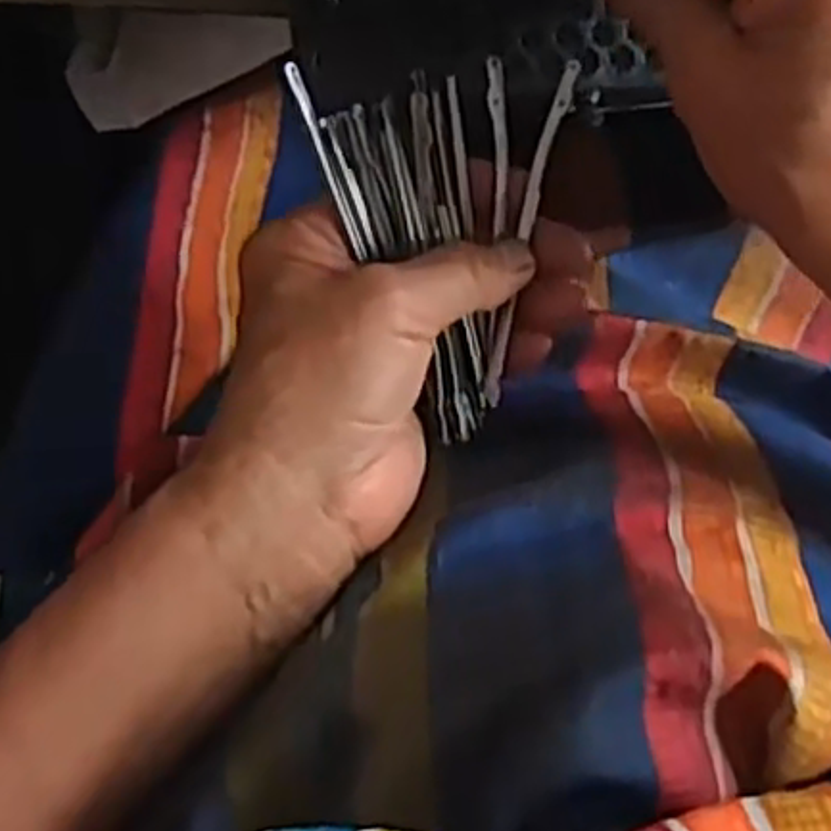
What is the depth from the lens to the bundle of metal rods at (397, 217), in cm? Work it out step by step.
Opposite edges: (442, 73), (442, 444)
Real size across the view ≈ 11.2 cm
Size in the image = 444 - 73 = 371 px
Focal length ≈ 1160 px
Distance from the camera = focal length * real size / size in the image = 1160 * 11.2 / 371 = 35.0 cm
